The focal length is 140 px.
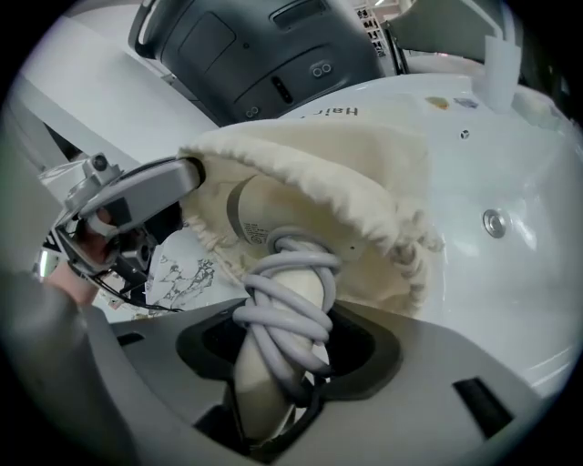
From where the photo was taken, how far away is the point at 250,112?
345mm

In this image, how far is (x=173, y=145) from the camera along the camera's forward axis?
9.85 inches

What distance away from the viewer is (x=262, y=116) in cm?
35.5

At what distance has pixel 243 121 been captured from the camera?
376 mm

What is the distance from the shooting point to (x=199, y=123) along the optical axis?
29.8cm

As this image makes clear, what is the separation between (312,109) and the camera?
21.6 centimetres
